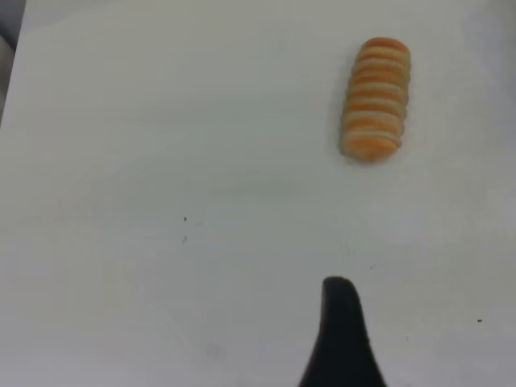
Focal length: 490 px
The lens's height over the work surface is 47.1 cm.
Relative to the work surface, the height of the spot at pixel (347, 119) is 2.6 cm.
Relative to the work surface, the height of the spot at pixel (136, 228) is 0.0 cm.
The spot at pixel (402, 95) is 3.1 cm above the work surface.
